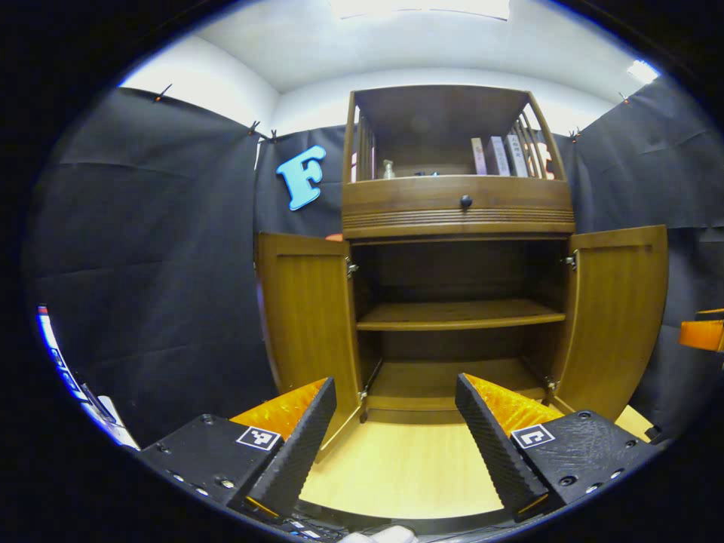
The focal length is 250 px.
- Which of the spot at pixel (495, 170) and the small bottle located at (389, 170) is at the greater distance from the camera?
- The small bottle located at (389, 170)
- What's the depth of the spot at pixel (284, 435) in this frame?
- 80 millimetres
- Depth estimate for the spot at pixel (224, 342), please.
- 862 millimetres
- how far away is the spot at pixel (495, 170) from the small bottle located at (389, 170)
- 377 millimetres
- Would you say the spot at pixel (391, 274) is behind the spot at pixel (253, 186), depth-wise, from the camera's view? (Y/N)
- N
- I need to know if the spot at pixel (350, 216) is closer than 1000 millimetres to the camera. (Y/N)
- Y
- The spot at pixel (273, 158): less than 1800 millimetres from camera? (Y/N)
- Y
